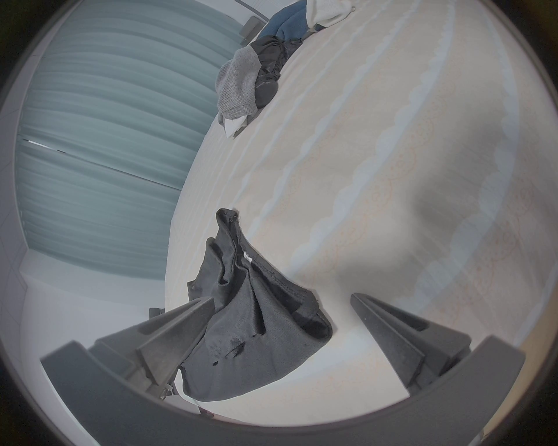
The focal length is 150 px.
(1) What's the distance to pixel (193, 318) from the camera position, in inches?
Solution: Approx. 2.6 inches.
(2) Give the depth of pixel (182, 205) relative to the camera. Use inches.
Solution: Approx. 31.4 inches.
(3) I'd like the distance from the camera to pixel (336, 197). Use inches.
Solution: Approx. 4.4 inches.
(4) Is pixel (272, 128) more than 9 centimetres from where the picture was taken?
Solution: Yep.
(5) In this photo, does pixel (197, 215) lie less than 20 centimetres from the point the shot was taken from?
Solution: Nope.
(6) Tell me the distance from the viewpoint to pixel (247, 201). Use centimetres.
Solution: Approx. 21.0 centimetres.
